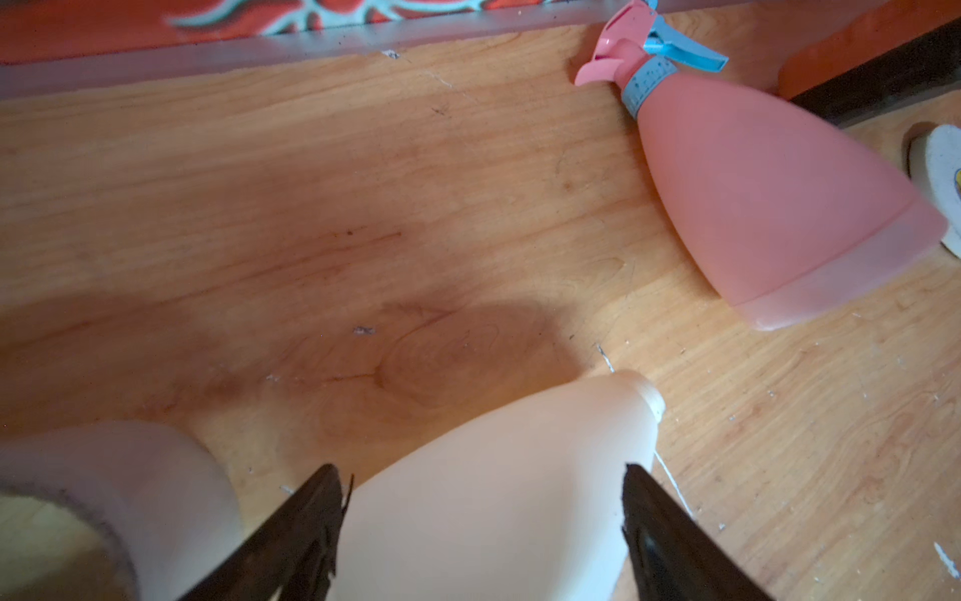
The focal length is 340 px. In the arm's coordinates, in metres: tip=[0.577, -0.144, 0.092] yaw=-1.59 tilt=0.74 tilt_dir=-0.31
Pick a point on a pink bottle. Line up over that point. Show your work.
Pink bottle: at (770, 197)
Spot straight below the gripper: (449, 439)
Offset right in the image ~ 0.135 m
Offset up in the image ~ 0.102 m
Image right, in the arm's axes = (cos(yaw), sin(yaw)) = (cos(-1.59), sin(-1.59)) = (-0.019, -1.000)
Image up, in the arm's axes = (-sin(yaw), cos(yaw)) = (1.000, -0.019)
Move = offset right * image right + offset up * image up = 0.135 * (-0.019, -1.000) + 0.102 * (1.000, -0.019) = (0.099, -0.137) m
Goal = tip + move = (0.577, -0.144) + (0.099, -0.137) = (0.676, -0.281) m
Distance to move = sqrt(0.099**2 + (-0.137)**2) = 0.169 m
Lined up already (within 0.02 m)? 0.169 >= 0.02, so no
